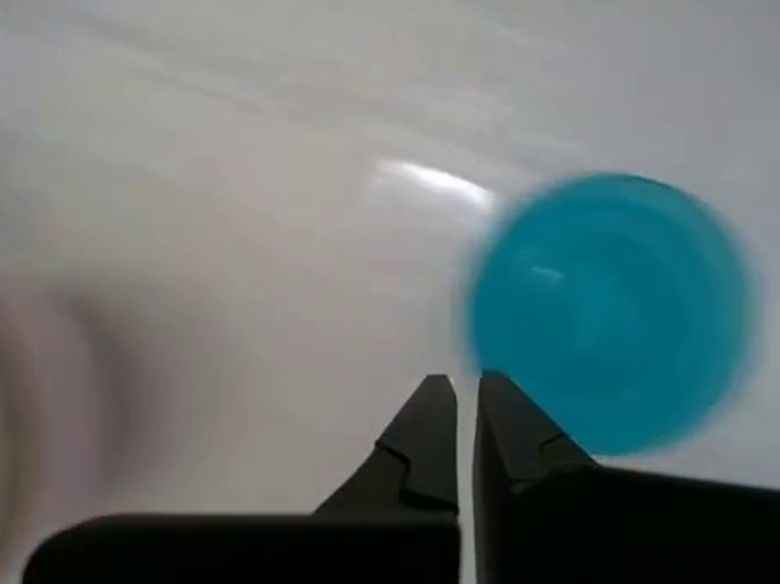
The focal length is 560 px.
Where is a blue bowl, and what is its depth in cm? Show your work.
Pixel: (611, 317)
Endpoints: (511, 222), (725, 390)
Apparent span = sqrt((725 - 511)^2 + (390 - 222)^2) = 272 px
Real span ≈ 11.3 cm
Depth = focal length * real span / apparent span = 560 * 11.3 / 272 = 23.3 cm
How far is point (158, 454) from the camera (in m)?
0.302
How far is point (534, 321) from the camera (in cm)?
24.9
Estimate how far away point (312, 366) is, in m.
0.282
